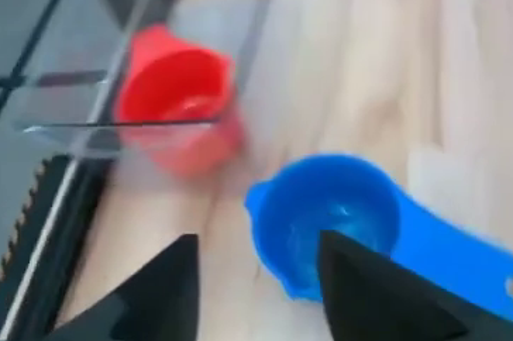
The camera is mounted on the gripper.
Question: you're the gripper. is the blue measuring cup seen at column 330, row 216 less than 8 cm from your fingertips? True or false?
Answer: false

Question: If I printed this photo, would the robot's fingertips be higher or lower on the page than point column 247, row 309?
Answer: The robot's fingertips are higher in the photo.

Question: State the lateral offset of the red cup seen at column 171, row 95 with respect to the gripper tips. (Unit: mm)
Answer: About 44 mm left.

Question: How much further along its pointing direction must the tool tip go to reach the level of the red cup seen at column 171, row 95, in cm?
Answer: Roughly 24.8 cm.

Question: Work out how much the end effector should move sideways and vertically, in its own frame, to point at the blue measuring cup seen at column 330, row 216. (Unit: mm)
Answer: The gripper should go 62 mm right and 67 mm down.

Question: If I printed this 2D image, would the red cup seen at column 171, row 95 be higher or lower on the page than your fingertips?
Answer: In the 2D image, the red cup seen at column 171, row 95 appears higher than the fingertips.

